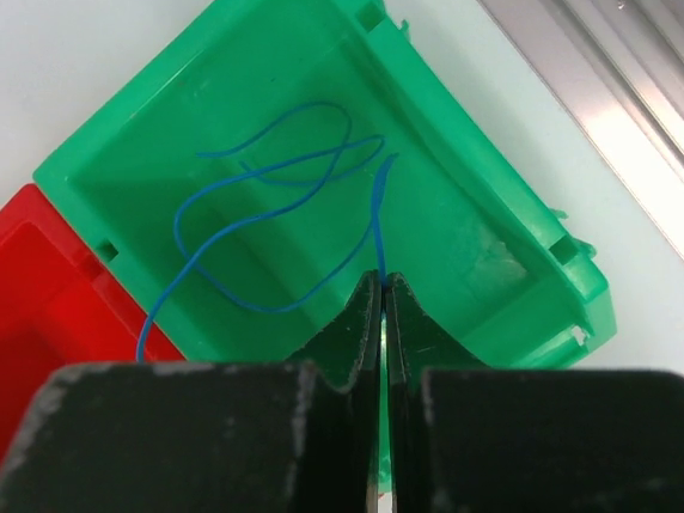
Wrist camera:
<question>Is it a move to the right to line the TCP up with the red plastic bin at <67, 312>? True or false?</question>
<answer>False</answer>
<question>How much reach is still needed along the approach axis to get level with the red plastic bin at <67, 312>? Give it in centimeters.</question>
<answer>3.5 cm</answer>
